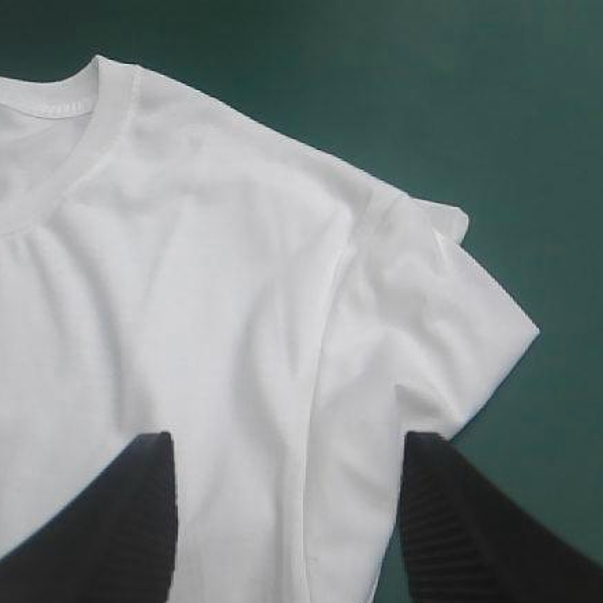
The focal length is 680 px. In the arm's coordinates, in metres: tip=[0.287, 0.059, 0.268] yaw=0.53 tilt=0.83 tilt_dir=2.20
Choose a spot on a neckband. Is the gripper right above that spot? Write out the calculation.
Neckband: at (99, 91)
Going straight down, the gripper lands at: (322, 576)
Error right in the image ≈ -0.126 m
Error up in the image ≈ 0.263 m
Image right, in the arm's axes = (cos(yaw), sin(yaw)) = (cos(0.53), sin(0.53)) = (0.863, 0.506)
Image up, in the arm's axes = (-sin(yaw), cos(yaw)) = (-0.506, 0.863)
Move = error right × image right + error up × image up = -0.126 × (0.863, 0.506) + 0.263 × (-0.506, 0.863) = (-0.242, 0.163) m
Goal = tip + move = (0.287, 0.059) + (-0.242, 0.163) = (0.045, 0.222) m
Length of the move = √((-0.242)² + 0.163²) = 0.292 m
Lined up (within 0.02 m)? 0.292 ≥ 0.02, so no
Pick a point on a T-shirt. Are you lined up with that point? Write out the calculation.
T-shirt: at (89, 263)
Going straight down, the gripper lands at: (322, 576)
Error right in the image ≈ -0.120 m
Error up in the image ≈ 0.151 m
Image right, in the arm's axes = (cos(yaw), sin(yaw)) = (cos(0.53), sin(0.53)) = (0.863, 0.506)
Image up, in the arm's axes = (-sin(yaw), cos(yaw)) = (-0.506, 0.863)
Move = error right × image right + error up × image up = -0.120 × (0.863, 0.506) + 0.151 × (-0.506, 0.863) = (-0.180, 0.070) m
Goal = tip + move = (0.287, 0.059) + (-0.180, 0.070) = (0.107, 0.129) m
Length of the move = √((-0.180)² + 0.070²) = 0.193 m
Lined up (within 0.02 m)? 0.193 ≥ 0.02, so no
